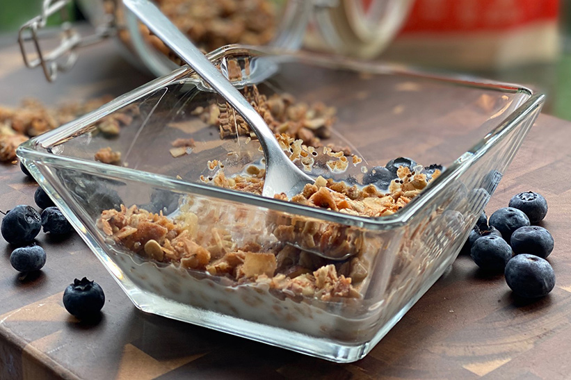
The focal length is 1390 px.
How much more distant than the square glass bowl at 281,229 is the metal spoon at 215,78? I need it in cm. Reply in plain English. -> The gap is 7.4 cm.
How much more distant than the spot at 368,232 is the spot at 136,139? I need it in cm. Reply in plain English. -> The gap is 10.7 cm.
The spot at 525,292: more than 30 cm from the lens or not? -> yep
Find the depth of the spot at 34,295. I need it in cm. Reply in plain English. -> Maybe 48.4 cm.
What's the 3D distance the square glass bowl at 281,229 to the metal spoon at 215,78? I need it in cm. Reply in plain English. -> Approximately 9.2 cm.
Give an estimate of the distance between the spot at 525,292 and the spot at 34,295. I need it in cm. Reply in plain English. -> Approximately 17.0 cm.
From the spot at 368,232, how far is the spot at 136,139? I need it in cm. Reply in plain English. -> That's roughly 13.8 cm.
